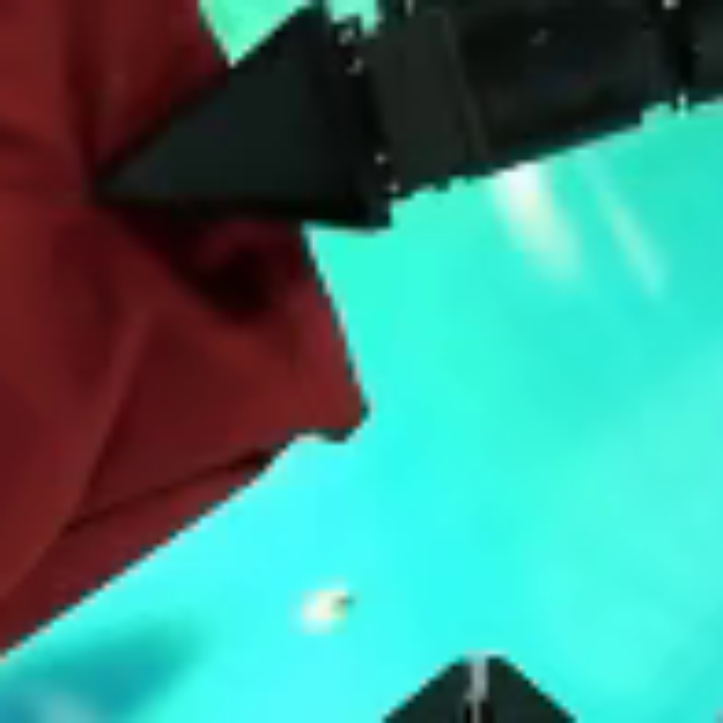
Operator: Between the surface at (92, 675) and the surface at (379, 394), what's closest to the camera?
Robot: The surface at (92, 675)
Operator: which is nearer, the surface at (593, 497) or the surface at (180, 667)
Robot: The surface at (180, 667)
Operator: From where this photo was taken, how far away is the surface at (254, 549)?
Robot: About 550 mm
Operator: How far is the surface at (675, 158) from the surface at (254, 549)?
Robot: About 256 mm
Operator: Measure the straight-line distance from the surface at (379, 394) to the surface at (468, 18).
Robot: About 193 mm
